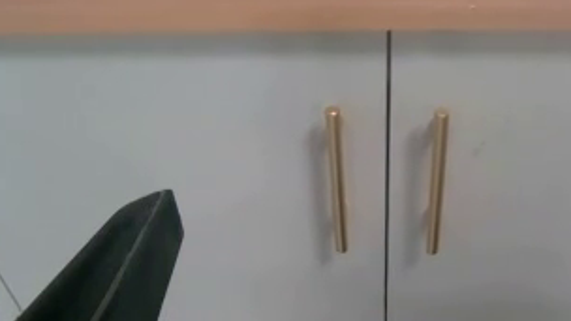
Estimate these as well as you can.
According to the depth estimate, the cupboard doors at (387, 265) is 61 cm from the camera.
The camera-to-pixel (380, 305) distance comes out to 65 cm.
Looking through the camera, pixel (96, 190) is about 58 cm away.
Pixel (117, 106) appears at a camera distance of 52 cm.
